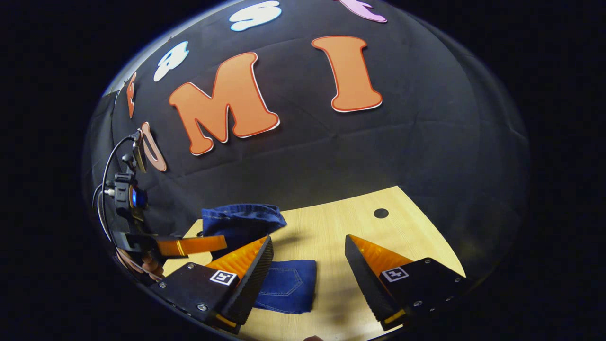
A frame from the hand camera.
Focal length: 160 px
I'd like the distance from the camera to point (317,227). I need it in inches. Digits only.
17.8

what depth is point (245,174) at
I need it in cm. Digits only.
49.4

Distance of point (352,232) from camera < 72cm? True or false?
true

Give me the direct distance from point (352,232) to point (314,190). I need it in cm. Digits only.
21.2

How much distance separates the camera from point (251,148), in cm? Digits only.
43.7

